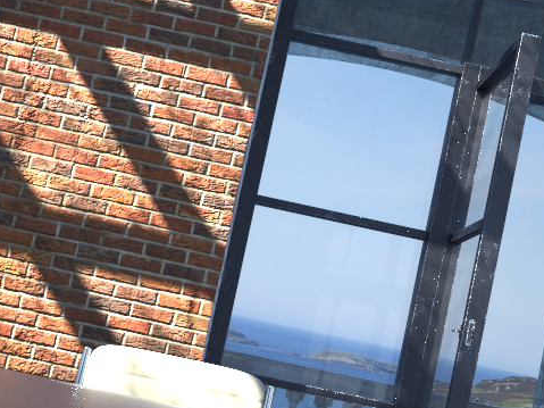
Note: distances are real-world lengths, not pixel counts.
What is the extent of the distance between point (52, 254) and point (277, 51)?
57.3 inches

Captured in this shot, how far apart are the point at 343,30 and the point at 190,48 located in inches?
35.2

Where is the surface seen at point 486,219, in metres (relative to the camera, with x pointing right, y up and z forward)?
(0.85, -0.06, 4.01)

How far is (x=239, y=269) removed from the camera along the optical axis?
15.4 feet

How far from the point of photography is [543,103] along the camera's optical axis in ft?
16.4

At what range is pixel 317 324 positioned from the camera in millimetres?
4762

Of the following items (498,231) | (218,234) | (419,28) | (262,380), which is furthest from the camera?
(419,28)

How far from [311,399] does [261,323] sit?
1.41 ft

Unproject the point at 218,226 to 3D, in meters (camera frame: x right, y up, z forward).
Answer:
(-0.23, -0.10, 4.33)

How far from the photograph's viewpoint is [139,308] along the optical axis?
427 cm

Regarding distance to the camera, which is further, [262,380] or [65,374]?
[262,380]

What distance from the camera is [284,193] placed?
4843mm

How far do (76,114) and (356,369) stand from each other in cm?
174

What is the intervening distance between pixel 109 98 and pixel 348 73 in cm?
121

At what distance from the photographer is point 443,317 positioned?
459cm

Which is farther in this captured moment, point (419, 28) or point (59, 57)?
point (419, 28)

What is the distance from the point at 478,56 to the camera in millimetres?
4970

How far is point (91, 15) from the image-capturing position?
4.44 metres

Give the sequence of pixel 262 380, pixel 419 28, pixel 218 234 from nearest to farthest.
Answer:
pixel 218 234 → pixel 262 380 → pixel 419 28

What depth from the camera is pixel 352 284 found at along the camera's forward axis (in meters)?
4.79

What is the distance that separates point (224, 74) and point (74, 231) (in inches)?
36.9

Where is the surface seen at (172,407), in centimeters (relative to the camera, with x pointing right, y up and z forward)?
(-24, -50, 243)

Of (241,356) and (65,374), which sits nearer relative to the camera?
(65,374)
